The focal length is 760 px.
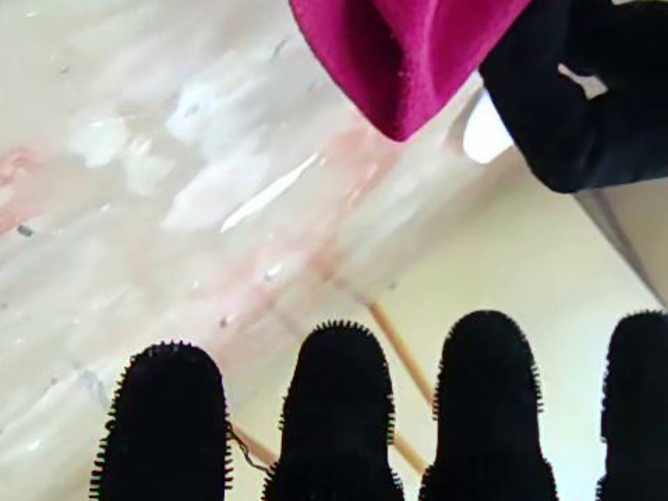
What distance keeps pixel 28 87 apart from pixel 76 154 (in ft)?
0.098

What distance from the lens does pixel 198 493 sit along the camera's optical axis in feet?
0.328

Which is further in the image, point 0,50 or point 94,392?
point 94,392

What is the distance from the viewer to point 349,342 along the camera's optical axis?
4.85 inches

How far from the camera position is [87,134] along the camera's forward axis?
18.8 cm

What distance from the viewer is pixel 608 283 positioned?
0.735m

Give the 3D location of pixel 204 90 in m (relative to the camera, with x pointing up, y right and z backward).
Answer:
(0.040, -0.031, -0.206)

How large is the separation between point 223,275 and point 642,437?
0.802 ft

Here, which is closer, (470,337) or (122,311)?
(470,337)

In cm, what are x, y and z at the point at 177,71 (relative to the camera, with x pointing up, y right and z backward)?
(4.1, -3.4, -19.2)

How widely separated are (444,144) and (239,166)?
0.186 meters

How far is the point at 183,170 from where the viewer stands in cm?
23.5

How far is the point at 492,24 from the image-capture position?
16.9cm

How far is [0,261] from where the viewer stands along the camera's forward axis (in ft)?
0.676

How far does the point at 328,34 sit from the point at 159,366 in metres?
0.076

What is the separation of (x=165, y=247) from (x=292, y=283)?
0.161m

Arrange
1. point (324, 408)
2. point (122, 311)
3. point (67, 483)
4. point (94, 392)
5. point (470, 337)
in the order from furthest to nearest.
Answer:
point (67, 483) → point (94, 392) → point (122, 311) → point (470, 337) → point (324, 408)

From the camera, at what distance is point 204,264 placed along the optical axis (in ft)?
1.002

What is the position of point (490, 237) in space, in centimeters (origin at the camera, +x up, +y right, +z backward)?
(1.2, 15.2, -72.8)

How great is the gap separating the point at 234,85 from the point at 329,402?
12.3 cm

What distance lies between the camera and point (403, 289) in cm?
70.4

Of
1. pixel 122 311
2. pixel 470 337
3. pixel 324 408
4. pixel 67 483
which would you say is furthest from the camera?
pixel 67 483

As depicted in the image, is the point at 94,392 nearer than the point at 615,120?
No
